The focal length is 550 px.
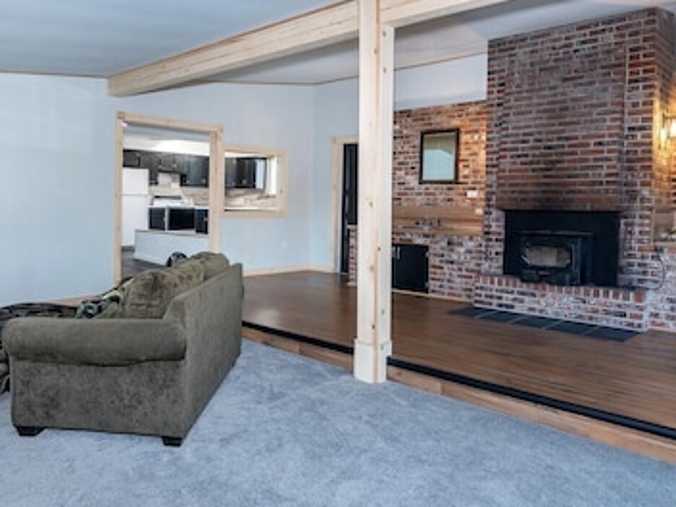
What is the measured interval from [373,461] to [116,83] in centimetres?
504

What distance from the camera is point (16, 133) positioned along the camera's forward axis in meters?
5.34

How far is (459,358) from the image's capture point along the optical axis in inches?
161

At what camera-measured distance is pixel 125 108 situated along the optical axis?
6.25m

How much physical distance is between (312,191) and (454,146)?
8.25 feet

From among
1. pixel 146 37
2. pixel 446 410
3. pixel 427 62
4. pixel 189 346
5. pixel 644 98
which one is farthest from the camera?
pixel 427 62

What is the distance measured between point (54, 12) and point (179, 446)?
2896mm

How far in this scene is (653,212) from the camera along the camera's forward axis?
5.17 meters

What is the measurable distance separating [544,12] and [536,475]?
3.84m

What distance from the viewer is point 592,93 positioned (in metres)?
5.24

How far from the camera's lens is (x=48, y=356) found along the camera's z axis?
2773mm

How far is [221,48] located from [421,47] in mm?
2320

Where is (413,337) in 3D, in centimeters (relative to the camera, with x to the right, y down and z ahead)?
(58, 66, 465)

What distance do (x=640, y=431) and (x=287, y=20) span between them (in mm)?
3413

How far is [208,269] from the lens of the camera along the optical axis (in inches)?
142

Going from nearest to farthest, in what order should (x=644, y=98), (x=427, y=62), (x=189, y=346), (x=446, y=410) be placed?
1. (x=189, y=346)
2. (x=446, y=410)
3. (x=644, y=98)
4. (x=427, y=62)

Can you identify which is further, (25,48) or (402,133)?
(402,133)

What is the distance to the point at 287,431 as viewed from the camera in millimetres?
3083

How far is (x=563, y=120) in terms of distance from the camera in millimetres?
5416

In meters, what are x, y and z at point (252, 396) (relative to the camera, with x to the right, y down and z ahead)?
(-0.56, 0.90, 3.56)

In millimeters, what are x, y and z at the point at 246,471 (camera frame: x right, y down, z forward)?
(-440, 1003, 2630)

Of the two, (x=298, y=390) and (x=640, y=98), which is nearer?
(x=298, y=390)

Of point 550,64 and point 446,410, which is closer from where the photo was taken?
point 446,410
